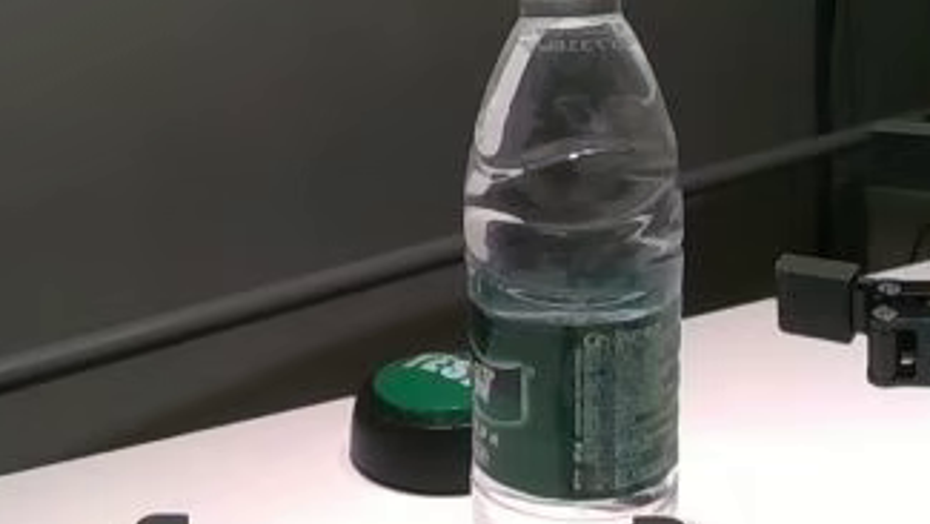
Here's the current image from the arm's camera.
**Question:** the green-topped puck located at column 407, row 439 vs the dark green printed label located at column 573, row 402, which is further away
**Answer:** green-topped puck

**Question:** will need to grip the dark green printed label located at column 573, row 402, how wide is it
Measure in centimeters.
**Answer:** 5.6

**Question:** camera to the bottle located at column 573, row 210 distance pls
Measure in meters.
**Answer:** 0.295

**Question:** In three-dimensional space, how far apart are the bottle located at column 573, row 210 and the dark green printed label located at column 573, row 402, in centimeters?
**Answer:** 5.4

